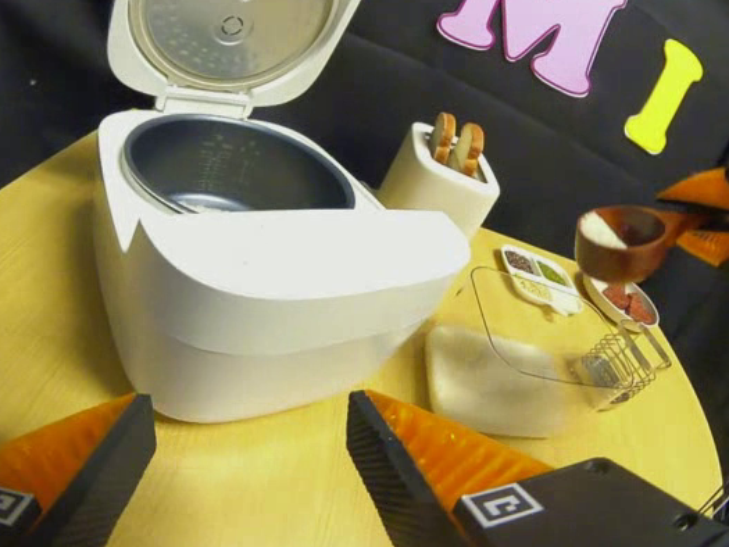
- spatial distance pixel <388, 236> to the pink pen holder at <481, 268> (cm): not in frame
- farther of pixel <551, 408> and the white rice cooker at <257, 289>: pixel <551, 408>
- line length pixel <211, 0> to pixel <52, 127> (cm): 60
